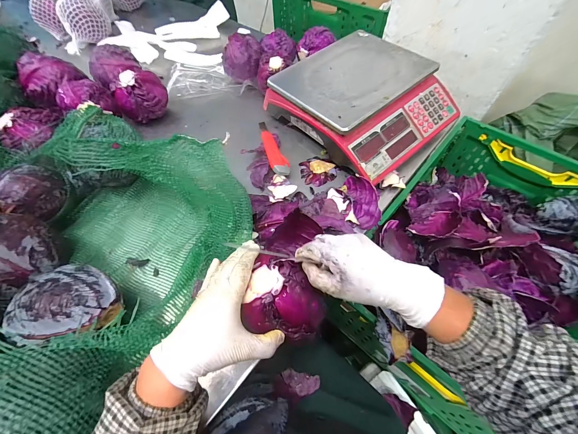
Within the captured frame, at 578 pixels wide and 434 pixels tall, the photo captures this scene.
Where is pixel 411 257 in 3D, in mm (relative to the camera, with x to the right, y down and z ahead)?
(226, 74, 470)

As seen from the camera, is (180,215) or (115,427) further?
(180,215)

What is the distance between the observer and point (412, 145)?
0.51m

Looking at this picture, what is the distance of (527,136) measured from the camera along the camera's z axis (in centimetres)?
100.0

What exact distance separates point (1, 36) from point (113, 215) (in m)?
0.59

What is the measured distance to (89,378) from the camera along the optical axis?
10.58 inches

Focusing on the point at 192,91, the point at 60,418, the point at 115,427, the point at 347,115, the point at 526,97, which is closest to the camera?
the point at 115,427

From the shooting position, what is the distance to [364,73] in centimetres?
53.8

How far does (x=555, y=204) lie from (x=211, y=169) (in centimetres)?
73.6

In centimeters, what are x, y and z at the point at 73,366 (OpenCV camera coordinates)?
(-22.5, 15.5, 26.6)

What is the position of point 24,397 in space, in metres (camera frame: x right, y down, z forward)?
(-0.236, 0.161, 0.228)

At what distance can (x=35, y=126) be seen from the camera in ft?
1.61

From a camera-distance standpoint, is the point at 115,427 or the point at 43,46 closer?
the point at 115,427

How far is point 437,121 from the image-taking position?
1.757ft

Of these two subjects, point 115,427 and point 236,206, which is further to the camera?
point 236,206

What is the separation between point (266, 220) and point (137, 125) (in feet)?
1.47

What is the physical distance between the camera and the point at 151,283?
1.399ft

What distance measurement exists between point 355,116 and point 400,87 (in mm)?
129

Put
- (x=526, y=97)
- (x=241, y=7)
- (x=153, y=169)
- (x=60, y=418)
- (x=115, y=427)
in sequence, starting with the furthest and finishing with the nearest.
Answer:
(x=241, y=7) → (x=526, y=97) → (x=153, y=169) → (x=60, y=418) → (x=115, y=427)

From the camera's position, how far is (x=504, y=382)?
8.02 inches

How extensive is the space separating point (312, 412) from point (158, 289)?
0.30m

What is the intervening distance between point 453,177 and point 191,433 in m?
0.89

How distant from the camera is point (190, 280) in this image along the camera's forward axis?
0.41 metres
